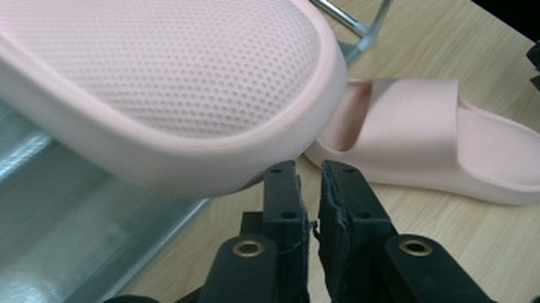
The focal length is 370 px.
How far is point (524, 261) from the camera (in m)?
0.344
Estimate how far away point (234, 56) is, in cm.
14.4
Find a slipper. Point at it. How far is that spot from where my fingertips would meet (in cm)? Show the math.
Where the fingertips would meet: at (300, 186), depth ≈ 10.8 cm
Slipper: at (406, 132), depth ≈ 30.4 cm
Ahead = object depth - fingertip depth = 30.4 - 10.8 = 19.6 cm
Right of the fingertips ≈ 9.7 cm
Down from the fingertips ≈ -5.4 cm
Distance = √(ahead² + right² + down²) = √(19.6² + 9.7² + (-5.4)²) = 22.5 cm
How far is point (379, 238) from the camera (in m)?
0.087
